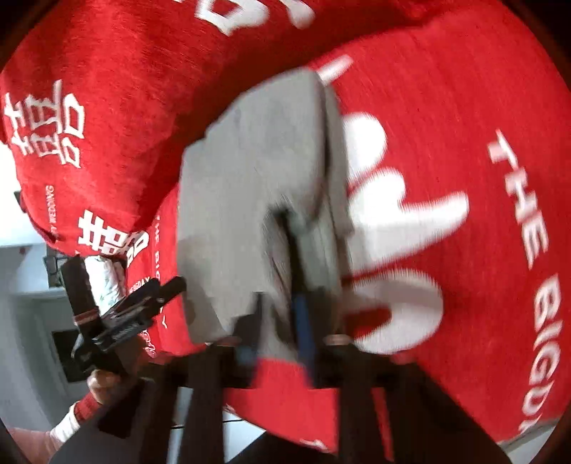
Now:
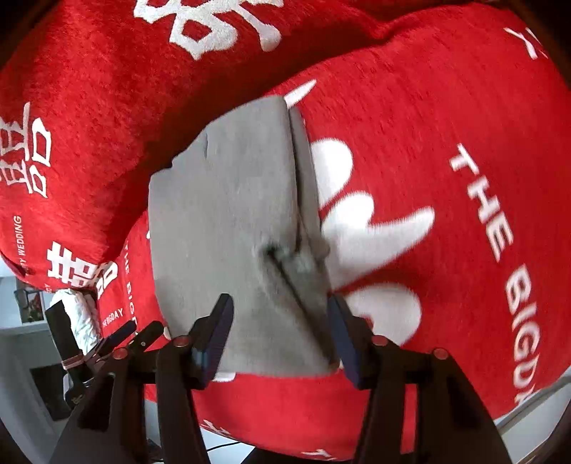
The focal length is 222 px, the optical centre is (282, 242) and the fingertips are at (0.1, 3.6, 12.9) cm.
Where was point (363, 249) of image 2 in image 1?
[390, 232]
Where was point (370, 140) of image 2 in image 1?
[404, 118]
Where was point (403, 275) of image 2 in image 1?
[429, 267]
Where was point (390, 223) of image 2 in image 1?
[421, 208]
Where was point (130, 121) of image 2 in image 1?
[162, 95]
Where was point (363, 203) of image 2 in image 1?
[393, 183]
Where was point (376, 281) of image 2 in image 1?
[399, 268]
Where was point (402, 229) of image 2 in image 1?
[433, 215]
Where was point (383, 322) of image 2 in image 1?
[401, 315]
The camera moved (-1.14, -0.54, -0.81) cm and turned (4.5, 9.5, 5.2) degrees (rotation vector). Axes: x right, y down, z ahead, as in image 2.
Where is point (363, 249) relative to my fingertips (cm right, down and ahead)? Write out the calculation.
Match in image 1: (390, 232)
Lens distortion: too large to triangulate
Depth by eye ≈ 15.5 cm
Right of the camera ≈ 6.0 cm
Down from the camera ≈ 0.5 cm
From the fingertips = (right, down, depth) - fingertips = (6.0, 0.5, 15.5) - (0.1, 3.6, 12.9) = (5.9, -3.1, 2.6) cm
Would closing now pinch that exact spot? no
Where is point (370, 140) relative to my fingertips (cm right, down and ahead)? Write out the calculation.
Match in image 1: (404, 118)
Lens distortion: too large to triangulate
Depth by eye ≈ 16.0 cm
Right of the camera ≈ 7.4 cm
Down from the camera ≈ -8.6 cm
From the fingertips = (right, down, depth) - fingertips = (7.4, -8.6, 16.0) - (0.1, 3.6, 12.9) = (7.3, -12.2, 3.1) cm
Would closing now pinch that exact spot? no
